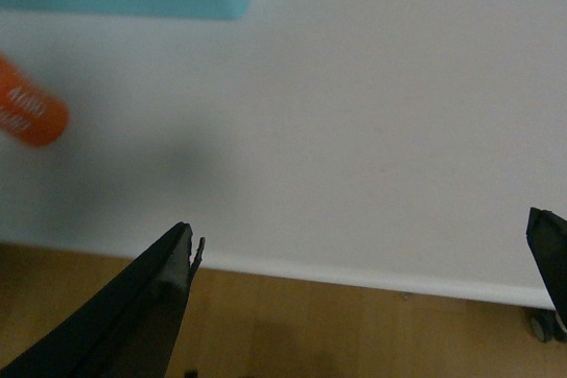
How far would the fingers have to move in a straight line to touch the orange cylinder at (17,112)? 31.3 cm
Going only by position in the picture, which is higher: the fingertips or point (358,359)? the fingertips
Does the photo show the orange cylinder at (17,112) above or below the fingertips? above
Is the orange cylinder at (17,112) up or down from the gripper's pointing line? down
